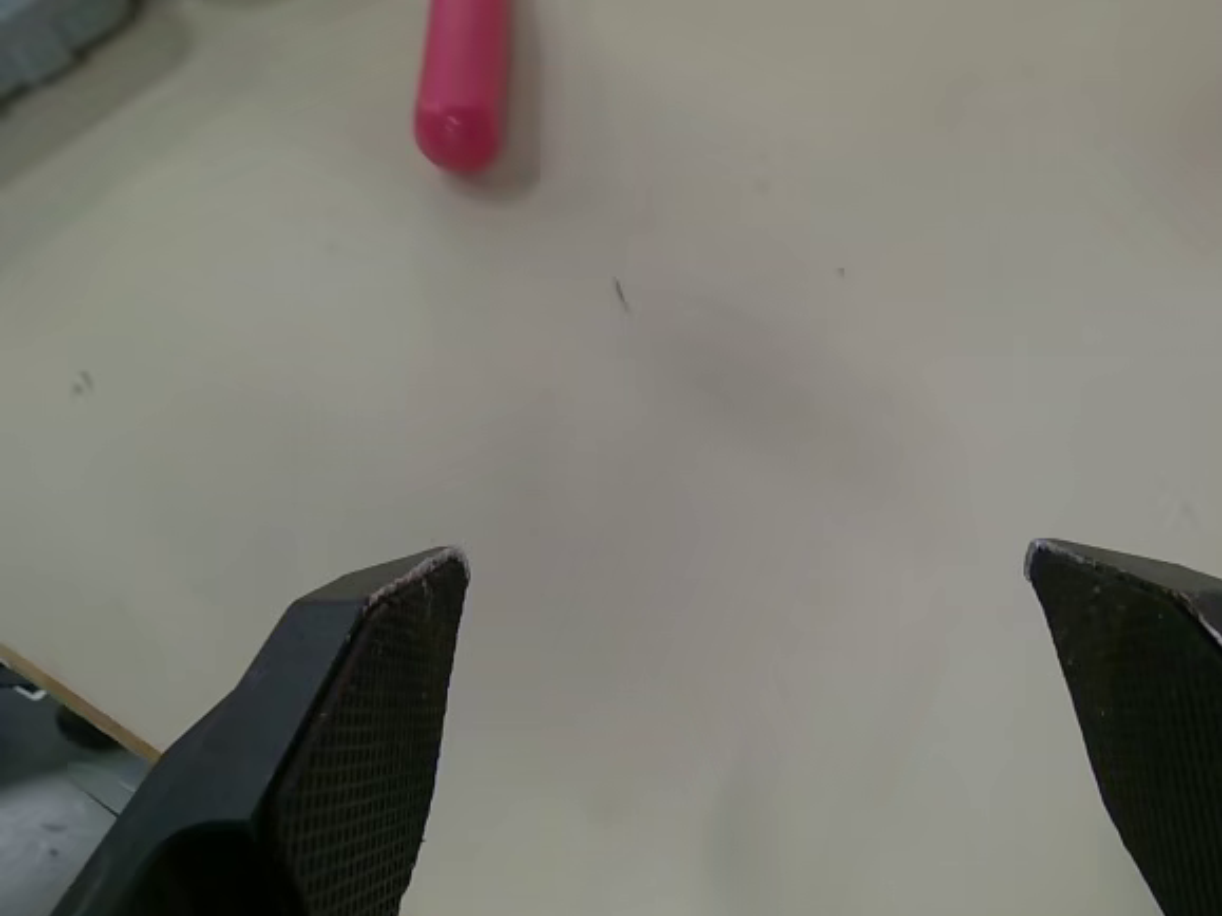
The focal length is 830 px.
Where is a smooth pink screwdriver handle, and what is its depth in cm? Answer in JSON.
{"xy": [461, 91], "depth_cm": 19.6}
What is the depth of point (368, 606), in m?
0.07
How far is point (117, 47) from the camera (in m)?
0.21
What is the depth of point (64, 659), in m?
0.16
